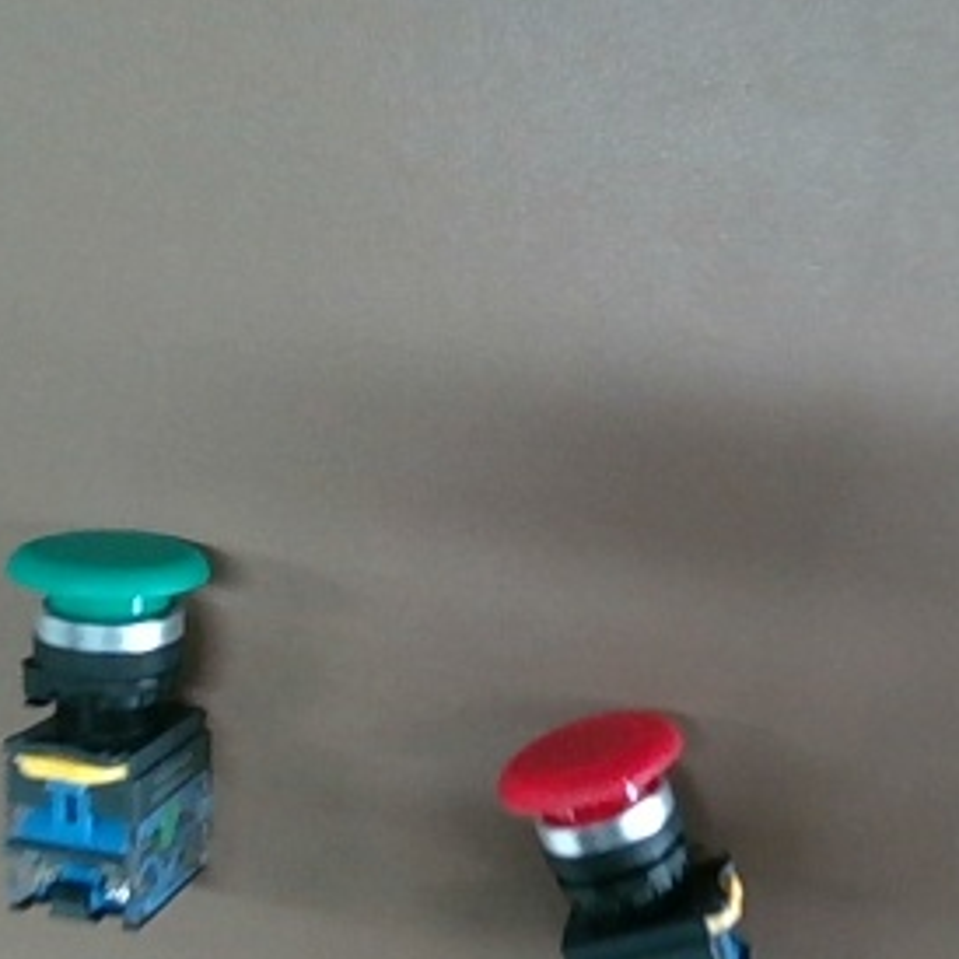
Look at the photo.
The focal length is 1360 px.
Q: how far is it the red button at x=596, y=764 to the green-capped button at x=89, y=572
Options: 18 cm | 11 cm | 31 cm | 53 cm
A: 11 cm
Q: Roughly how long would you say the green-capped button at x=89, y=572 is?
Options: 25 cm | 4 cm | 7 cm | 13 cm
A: 4 cm
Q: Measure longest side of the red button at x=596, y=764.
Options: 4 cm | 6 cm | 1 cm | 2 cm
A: 4 cm
